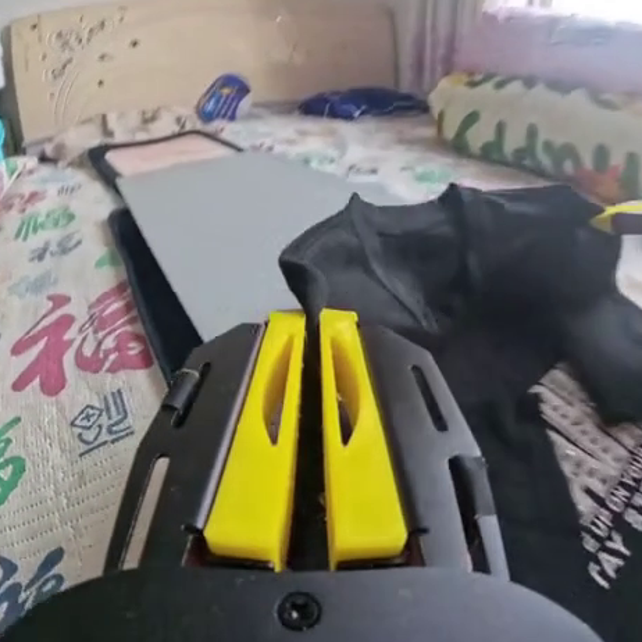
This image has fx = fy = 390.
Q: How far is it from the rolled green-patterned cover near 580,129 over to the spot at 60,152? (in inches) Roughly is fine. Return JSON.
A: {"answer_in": 121}
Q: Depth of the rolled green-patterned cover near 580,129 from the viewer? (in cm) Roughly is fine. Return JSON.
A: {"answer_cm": 155}
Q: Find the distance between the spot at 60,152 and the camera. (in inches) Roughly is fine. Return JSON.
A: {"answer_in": 82}
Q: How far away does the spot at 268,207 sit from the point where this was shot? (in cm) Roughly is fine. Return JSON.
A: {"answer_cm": 130}
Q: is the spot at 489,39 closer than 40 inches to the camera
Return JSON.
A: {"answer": false}
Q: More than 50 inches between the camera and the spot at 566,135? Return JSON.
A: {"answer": true}
